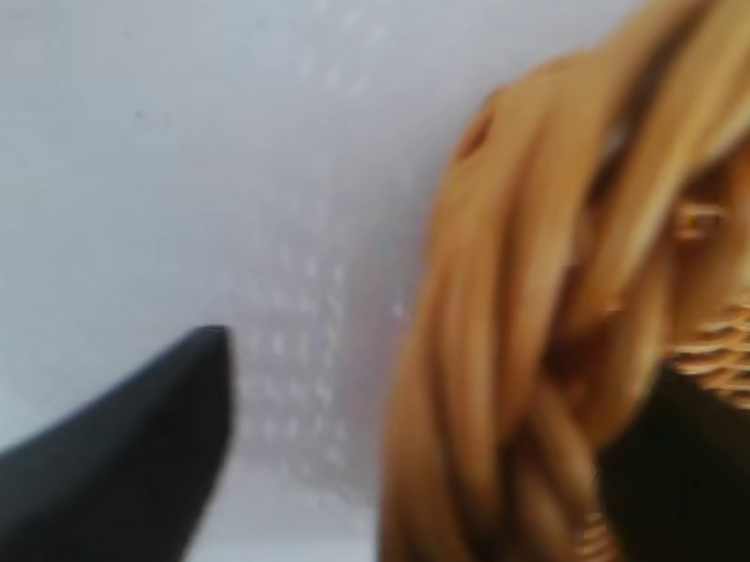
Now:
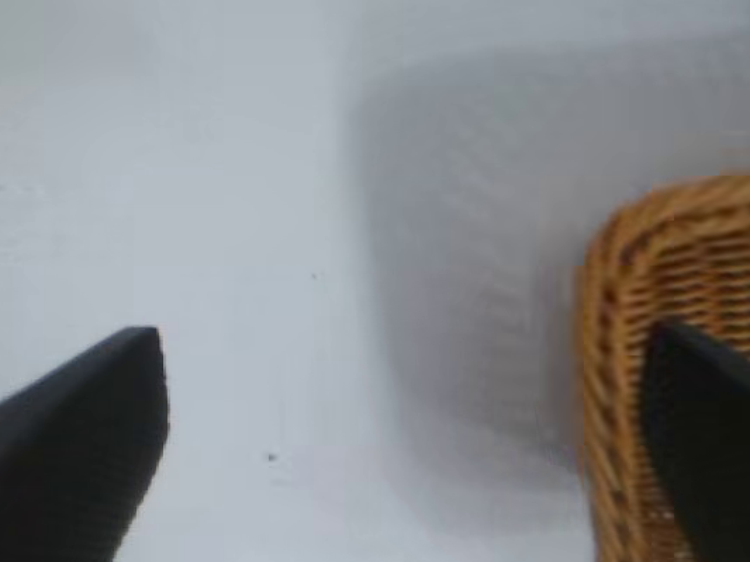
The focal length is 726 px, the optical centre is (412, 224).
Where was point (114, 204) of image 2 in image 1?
out of view
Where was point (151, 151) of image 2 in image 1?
out of view
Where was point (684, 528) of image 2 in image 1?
on the gripper
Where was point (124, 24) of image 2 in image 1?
out of view
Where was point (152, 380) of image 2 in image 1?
on the gripper
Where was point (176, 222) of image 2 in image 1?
out of view
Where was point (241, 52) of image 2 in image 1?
out of view
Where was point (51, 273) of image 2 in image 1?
out of view
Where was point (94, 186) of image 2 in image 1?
out of view
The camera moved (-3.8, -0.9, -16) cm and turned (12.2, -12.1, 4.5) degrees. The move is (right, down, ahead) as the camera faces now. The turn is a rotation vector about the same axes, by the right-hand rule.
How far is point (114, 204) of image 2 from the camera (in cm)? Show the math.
In image 1: out of view, so can't triangulate
Depth ≈ 27.6 cm
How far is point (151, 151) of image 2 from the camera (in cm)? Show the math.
In image 1: out of view, so can't triangulate
Depth ≈ 27.4 cm
